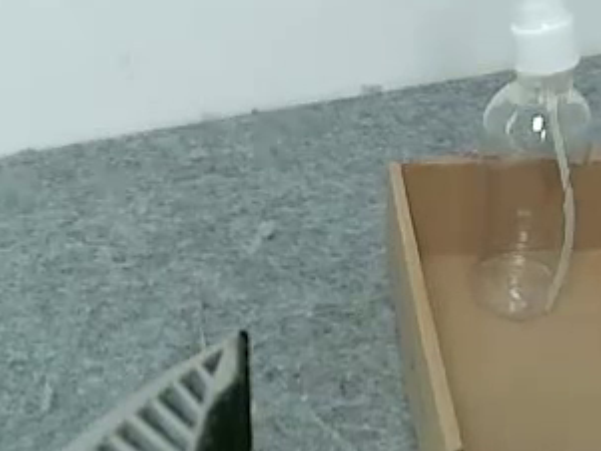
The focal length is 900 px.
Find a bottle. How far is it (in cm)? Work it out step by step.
Position in the image: (538, 118)
Edge pixels: (485, 132), (588, 139)
Size in pixels = √((588 - 485)² + (139 - 132)²) = 103 px
Physical size ≈ 3.9 cm
Distance from the camera = focal length × physical size / size in pixels = 900 × 3.9 / 103 = 34.1 cm
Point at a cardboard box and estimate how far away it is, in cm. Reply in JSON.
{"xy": [534, 414], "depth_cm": 33.8}
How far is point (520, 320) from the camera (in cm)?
37.8
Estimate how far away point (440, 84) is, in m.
0.55
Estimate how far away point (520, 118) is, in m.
0.33
